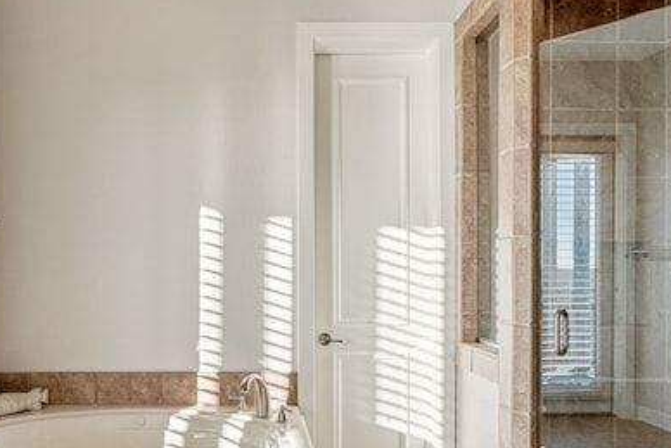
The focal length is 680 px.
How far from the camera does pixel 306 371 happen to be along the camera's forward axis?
2829 mm

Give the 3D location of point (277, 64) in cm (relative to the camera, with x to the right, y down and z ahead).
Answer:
(-25, -67, 289)

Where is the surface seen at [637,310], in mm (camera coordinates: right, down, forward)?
(933, 275, 2232)

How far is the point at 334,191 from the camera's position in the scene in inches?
119

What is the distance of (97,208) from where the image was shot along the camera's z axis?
2760mm

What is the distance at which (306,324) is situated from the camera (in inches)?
111

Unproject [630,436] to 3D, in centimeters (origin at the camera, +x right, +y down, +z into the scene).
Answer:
(92, 68, 223)

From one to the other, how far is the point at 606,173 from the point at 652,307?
17.4 inches

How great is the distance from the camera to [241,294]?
282cm

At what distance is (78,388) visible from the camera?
8.90 ft

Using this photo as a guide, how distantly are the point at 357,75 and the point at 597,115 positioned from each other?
3.62ft

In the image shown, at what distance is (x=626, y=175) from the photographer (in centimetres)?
228

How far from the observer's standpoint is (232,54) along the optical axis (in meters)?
2.87

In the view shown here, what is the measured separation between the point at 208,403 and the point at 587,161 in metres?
1.71

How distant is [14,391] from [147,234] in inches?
34.1

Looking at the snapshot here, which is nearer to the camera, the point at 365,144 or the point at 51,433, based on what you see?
the point at 51,433

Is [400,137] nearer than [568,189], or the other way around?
[568,189]

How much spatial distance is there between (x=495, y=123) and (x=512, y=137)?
36 cm

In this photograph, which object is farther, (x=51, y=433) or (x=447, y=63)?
(x=447, y=63)

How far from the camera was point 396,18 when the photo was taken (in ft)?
9.80

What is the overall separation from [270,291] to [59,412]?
982 millimetres
